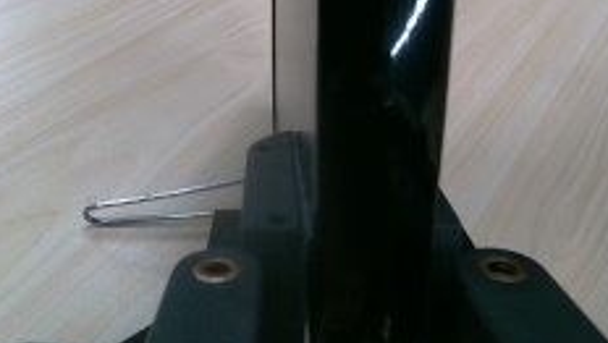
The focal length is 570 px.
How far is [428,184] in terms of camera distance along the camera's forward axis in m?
0.064

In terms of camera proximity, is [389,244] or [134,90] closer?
[389,244]

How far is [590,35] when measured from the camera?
1.241 ft

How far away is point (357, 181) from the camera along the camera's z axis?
0.063 metres

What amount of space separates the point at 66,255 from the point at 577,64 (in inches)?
12.23

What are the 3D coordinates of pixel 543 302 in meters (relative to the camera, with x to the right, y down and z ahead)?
(0.028, 0.015, 0.069)

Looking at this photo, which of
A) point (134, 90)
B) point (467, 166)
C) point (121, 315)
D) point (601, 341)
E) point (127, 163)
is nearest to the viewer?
point (601, 341)

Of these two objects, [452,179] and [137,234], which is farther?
[452,179]

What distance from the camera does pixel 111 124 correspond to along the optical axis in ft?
0.800

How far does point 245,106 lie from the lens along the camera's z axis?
269mm

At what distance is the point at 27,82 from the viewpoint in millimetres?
246

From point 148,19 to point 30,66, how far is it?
0.065 metres

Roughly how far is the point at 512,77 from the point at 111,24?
0.224 metres

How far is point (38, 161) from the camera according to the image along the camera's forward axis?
22.4cm

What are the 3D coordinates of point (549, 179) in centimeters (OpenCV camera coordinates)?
(12.1, 0.4, 28.9)

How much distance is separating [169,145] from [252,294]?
185mm

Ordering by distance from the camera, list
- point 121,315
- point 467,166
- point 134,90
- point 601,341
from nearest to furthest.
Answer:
point 601,341 → point 121,315 → point 134,90 → point 467,166

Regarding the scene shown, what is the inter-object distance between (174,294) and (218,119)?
19.7cm

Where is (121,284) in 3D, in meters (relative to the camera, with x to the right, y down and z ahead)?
(-0.066, 0.041, 0.204)

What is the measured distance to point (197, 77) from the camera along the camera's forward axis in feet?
0.894

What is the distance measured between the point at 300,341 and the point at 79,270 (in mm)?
149

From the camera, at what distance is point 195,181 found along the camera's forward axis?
0.237 m

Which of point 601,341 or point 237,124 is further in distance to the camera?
point 237,124
